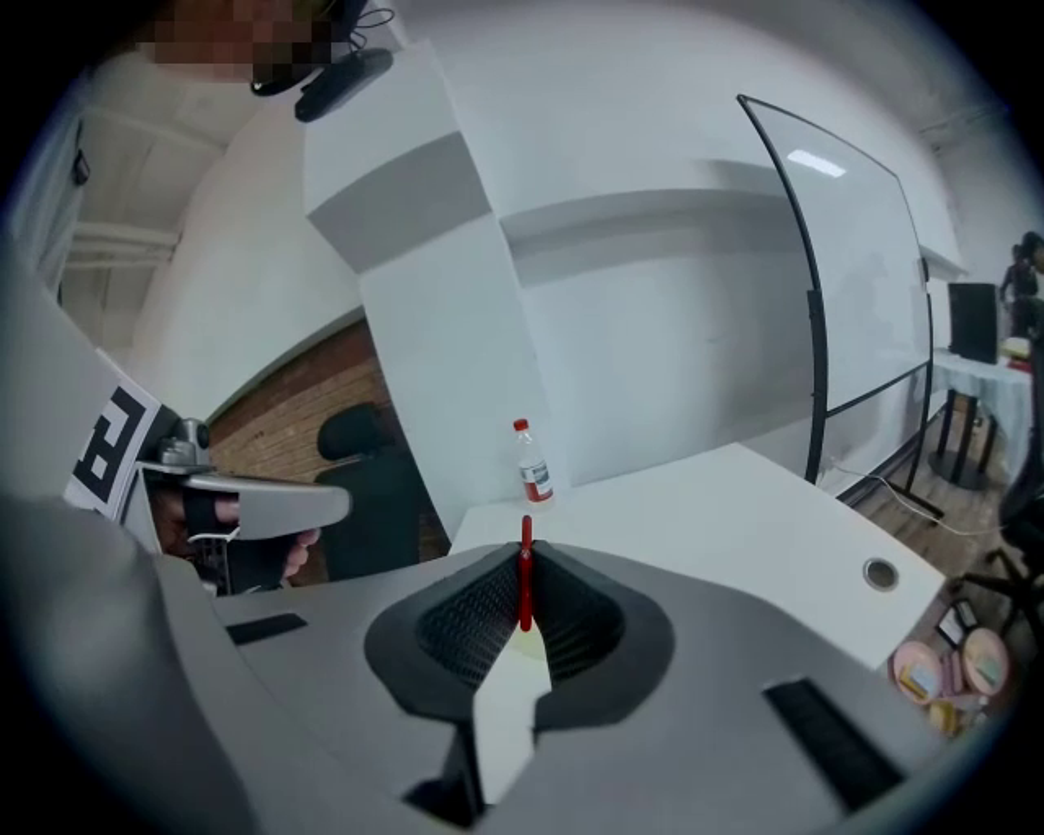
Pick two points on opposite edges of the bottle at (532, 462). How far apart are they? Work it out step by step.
True size: about 18.9 cm
Edges: (522, 419), (541, 501)
Apparent size = sqrt((541 - 522)^2 + (501 - 419)^2) = 84 px
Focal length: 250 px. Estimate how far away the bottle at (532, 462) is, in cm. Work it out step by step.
Distance = focal length * true size / apparent size = 250 * 18.9 / 84 = 56.2 cm
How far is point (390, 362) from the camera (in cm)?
56.3
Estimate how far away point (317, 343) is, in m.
0.707
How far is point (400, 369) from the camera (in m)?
0.566
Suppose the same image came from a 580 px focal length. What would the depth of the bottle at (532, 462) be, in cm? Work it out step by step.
Distance = focal length * true size / apparent size = 580 * 18.9 / 84 = 130.5 cm
